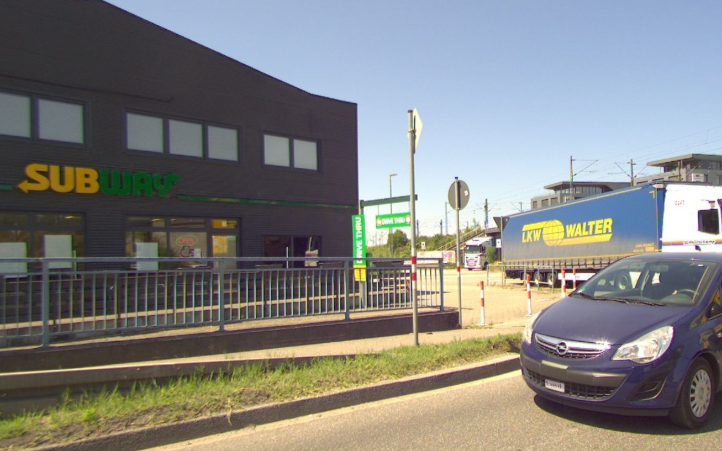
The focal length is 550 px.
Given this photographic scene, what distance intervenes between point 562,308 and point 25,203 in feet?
45.9

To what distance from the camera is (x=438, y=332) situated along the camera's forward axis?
32.5 feet

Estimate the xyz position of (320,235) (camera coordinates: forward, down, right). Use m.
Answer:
(20.47, 0.37, -1.45)

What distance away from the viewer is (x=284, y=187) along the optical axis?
19.5 m

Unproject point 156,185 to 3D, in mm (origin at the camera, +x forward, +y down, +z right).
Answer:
(16516, -1104, -5868)

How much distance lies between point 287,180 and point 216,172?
8.54ft

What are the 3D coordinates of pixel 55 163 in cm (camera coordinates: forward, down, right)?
(1504, -151, -783)

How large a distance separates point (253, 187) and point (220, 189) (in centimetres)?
114

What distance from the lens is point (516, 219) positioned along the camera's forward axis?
101 feet

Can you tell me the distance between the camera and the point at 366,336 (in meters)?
9.39

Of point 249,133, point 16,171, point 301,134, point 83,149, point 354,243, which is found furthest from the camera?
point 301,134

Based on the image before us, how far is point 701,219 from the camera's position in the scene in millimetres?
17552

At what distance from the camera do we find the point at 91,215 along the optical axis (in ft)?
50.8

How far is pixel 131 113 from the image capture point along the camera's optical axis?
1656 centimetres

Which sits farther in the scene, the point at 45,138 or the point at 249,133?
the point at 249,133

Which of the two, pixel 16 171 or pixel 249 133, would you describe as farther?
pixel 249 133

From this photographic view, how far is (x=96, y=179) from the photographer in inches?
617

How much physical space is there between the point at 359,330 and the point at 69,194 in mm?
9894

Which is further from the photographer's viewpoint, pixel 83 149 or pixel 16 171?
pixel 83 149

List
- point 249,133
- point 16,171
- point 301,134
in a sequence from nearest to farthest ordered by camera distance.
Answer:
point 16,171 → point 249,133 → point 301,134

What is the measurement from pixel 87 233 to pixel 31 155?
2253 mm

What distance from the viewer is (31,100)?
14.9 meters

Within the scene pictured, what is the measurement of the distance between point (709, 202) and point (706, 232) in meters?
0.94
